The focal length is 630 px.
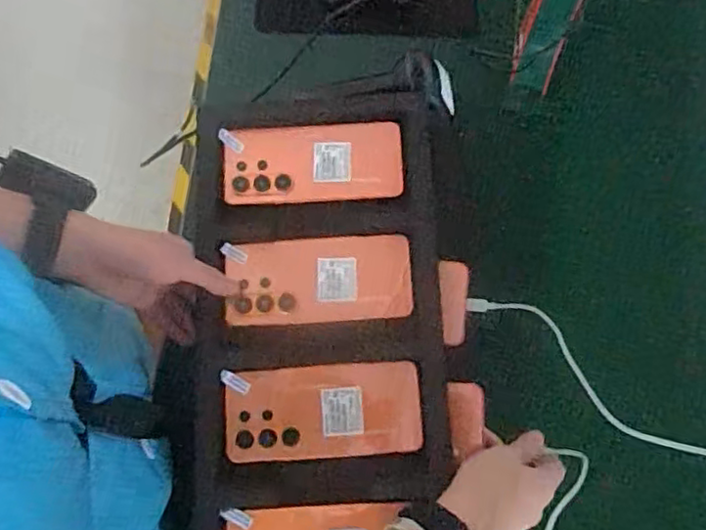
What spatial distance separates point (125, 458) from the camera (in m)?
0.478

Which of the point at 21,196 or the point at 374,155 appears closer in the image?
the point at 21,196

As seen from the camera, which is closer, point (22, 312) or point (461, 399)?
point (22, 312)

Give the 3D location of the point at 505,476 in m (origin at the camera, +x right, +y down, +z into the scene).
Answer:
(0.120, 0.167, 0.497)

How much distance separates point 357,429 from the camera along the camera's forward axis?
1.778ft

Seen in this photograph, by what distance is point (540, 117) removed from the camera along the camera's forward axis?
0.675m

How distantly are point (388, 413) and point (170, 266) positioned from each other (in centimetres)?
22.3

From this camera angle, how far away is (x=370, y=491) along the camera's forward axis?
538 mm

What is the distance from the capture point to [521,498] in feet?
1.605

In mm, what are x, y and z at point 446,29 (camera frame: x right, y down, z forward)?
(106, -266, 715)

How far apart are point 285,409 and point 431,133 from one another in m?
0.307

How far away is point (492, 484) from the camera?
48.8 cm

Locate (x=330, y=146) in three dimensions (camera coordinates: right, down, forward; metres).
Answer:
(-0.021, -0.113, 0.599)

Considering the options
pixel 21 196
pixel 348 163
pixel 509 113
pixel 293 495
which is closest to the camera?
pixel 21 196

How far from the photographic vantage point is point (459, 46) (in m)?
0.712

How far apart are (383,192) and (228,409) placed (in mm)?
241

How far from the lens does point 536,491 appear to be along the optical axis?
500 mm

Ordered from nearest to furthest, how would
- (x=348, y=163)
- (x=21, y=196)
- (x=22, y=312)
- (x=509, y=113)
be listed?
(x=22, y=312), (x=21, y=196), (x=348, y=163), (x=509, y=113)

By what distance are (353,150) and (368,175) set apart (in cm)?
2.9

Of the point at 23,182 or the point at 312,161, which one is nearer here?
the point at 23,182

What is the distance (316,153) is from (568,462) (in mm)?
355

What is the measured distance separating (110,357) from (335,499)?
22.2 centimetres

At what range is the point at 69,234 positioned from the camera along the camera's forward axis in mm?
492
